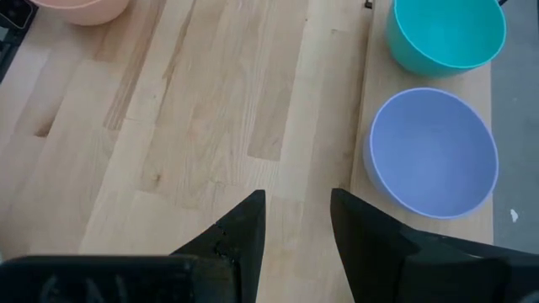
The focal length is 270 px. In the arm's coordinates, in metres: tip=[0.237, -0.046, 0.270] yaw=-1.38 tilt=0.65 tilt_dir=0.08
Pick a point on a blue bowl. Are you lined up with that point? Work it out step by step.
Blue bowl: at (431, 154)
Where the gripper would land, going straight down: (261, 224)
Offset right in the picture ≈ 0.215 m
Offset up in the picture ≈ 0.086 m
Picture right, in the arm's axes = (cos(yaw), sin(yaw)) = (cos(-1.38), sin(-1.38)) = (0.190, -0.982)
Picture up, in the arm's axes = (-sin(yaw), cos(yaw)) = (0.982, 0.190)
Move = offset right * picture right + offset up * picture up = 0.215 * (0.190, -0.982) + 0.086 * (0.982, 0.190) = (0.125, -0.195) m
Target = tip + move = (0.237, -0.046) + (0.125, -0.195) = (0.362, -0.241) m
Distance to move = sqrt(0.125^2 + (-0.195)^2) = 0.232 m
Lined up (within 0.02 m)? 0.232 >= 0.02, so no
